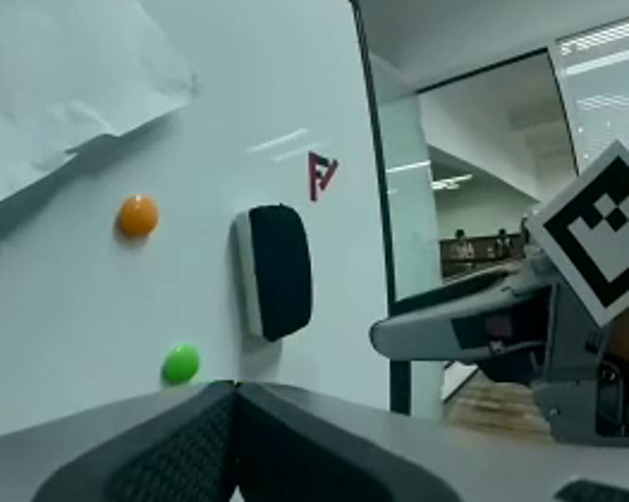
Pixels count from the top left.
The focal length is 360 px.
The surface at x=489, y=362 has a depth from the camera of 24.0 cm.
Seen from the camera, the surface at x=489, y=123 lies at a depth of 277.9 cm.
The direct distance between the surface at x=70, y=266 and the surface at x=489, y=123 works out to 319.7 cm.
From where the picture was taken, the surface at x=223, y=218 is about 30.5 cm away.
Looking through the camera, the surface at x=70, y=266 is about 20.4 cm away.
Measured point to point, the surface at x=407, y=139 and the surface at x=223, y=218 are 220.6 cm apart.
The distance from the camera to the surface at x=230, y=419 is 10.1 cm.
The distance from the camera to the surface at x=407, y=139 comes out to 228.7 cm.
